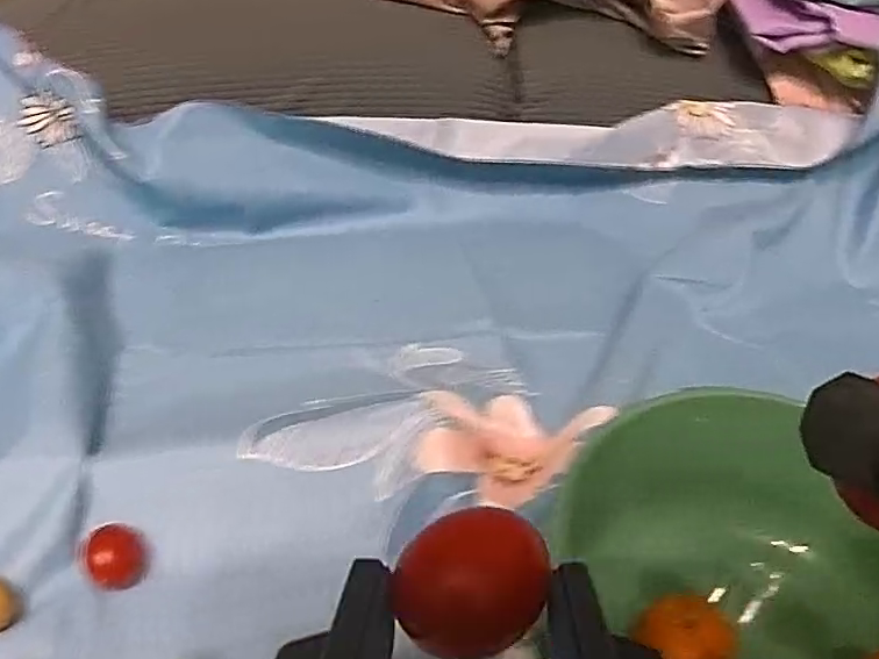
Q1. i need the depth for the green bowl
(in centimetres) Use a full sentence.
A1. Looking through the camera, the green bowl is about 31.0 cm away.

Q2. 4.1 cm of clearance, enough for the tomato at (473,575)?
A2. Yep

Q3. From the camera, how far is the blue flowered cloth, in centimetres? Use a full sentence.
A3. The picture puts the blue flowered cloth at a depth of 42.4 cm.

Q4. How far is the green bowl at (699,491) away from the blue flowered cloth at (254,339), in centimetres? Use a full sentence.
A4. Measured in 3D, the distance from the green bowl at (699,491) to the blue flowered cloth at (254,339) is 27.6 cm.

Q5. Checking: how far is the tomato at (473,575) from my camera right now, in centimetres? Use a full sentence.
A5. In camera coordinates, the tomato at (473,575) has a depth of 11.2 cm.

